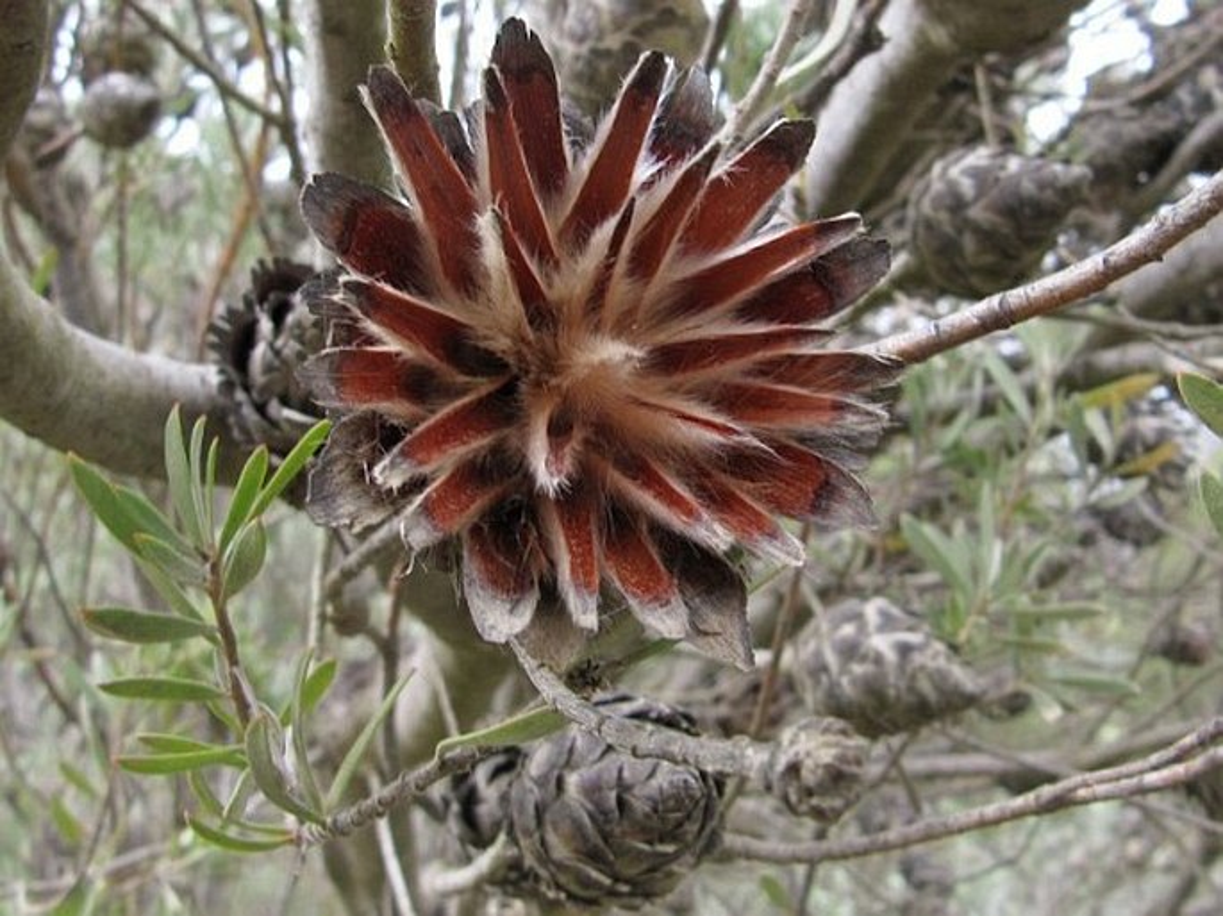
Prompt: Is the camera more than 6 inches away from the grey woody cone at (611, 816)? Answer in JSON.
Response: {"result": true}

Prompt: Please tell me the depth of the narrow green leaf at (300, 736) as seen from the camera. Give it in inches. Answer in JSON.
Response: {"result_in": 8.6}

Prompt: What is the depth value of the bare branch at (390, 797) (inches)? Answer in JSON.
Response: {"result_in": 8.2}

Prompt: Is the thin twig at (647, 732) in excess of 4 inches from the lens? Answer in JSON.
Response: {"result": true}

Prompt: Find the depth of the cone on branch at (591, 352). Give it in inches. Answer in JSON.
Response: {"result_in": 7.9}

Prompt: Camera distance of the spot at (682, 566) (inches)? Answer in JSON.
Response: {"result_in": 8.0}

